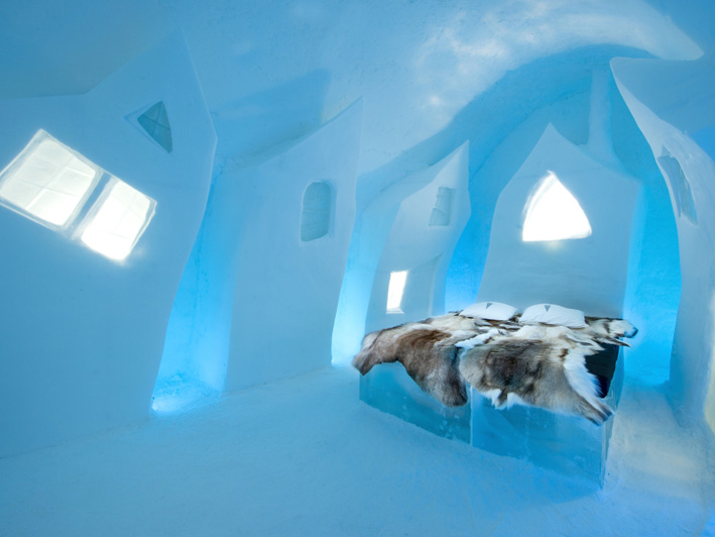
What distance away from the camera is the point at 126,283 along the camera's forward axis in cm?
369

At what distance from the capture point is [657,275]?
6158 mm

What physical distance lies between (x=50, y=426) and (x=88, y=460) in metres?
0.48

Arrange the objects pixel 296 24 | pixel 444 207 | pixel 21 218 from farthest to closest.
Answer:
pixel 444 207 → pixel 296 24 → pixel 21 218

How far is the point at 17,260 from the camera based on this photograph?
308 centimetres

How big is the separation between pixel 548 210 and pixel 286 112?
428 centimetres

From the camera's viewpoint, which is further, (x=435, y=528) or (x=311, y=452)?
(x=311, y=452)

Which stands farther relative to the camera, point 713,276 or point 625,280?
point 625,280

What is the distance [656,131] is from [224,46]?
391 cm

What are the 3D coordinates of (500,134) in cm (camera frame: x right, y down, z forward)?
(263, -245, 765)

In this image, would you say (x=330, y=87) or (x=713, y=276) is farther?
(x=330, y=87)

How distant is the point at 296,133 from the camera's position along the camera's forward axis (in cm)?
531

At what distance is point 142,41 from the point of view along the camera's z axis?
11.6ft

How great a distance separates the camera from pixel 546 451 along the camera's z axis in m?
2.96

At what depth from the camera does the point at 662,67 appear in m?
2.99

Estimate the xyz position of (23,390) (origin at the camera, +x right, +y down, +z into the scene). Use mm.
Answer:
(-2482, 906, 3227)

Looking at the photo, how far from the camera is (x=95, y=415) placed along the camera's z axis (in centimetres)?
364

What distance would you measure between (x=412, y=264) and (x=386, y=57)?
3.42m

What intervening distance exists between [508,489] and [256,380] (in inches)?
125

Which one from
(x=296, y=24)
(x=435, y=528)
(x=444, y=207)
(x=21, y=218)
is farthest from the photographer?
(x=444, y=207)

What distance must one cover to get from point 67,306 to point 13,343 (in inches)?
15.9

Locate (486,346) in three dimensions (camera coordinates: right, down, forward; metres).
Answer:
(1.10, 0.66, 3.54)

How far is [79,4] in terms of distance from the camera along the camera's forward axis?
10.0 feet
